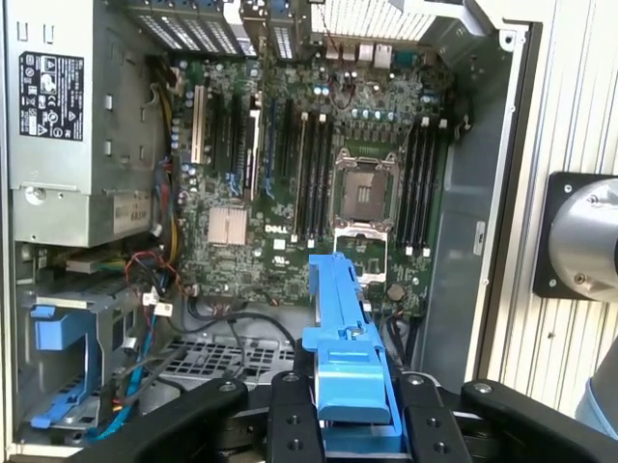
| the motherboard est. width | 12 in |
| sensor-to-motherboard distance | 18 in |
| the blue bracket at <354, 393> observed depth | 4 in |
